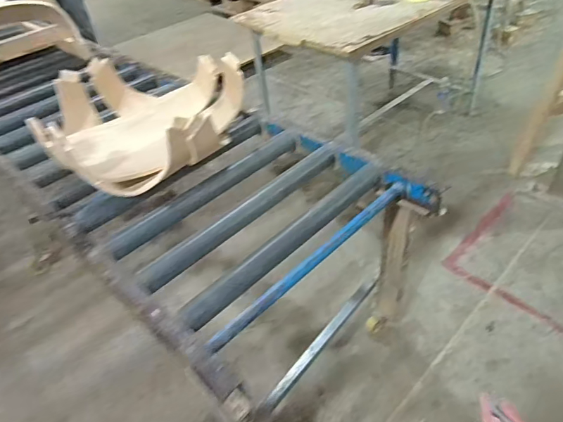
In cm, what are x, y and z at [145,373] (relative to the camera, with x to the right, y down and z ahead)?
(-45.2, 54.2, 143.5)

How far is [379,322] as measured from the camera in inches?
58.24

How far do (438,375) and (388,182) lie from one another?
712mm

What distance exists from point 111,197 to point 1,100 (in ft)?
3.545

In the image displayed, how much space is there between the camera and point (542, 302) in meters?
1.509

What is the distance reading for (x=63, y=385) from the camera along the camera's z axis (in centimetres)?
159.0

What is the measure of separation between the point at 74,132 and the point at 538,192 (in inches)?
72.54

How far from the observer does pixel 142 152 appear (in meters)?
1.170

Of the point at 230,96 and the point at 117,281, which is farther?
the point at 230,96

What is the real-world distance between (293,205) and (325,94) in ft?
3.279

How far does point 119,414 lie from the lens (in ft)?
4.389

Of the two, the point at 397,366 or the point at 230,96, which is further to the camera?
the point at 397,366

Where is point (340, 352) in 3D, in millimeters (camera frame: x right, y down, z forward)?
(196, 469, 1419)

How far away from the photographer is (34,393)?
154.0 centimetres

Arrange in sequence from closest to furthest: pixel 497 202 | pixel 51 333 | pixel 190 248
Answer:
pixel 190 248 < pixel 51 333 < pixel 497 202

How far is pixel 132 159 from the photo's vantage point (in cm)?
116.0

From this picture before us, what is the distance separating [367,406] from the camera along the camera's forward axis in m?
1.324

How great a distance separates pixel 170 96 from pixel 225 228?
0.525 meters

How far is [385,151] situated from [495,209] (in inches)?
26.53

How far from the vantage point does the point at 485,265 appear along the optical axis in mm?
1673

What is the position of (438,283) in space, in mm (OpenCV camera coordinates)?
(617, 282, 1661)

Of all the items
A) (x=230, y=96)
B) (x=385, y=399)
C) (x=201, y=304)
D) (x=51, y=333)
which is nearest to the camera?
(x=201, y=304)

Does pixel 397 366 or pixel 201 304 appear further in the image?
pixel 397 366
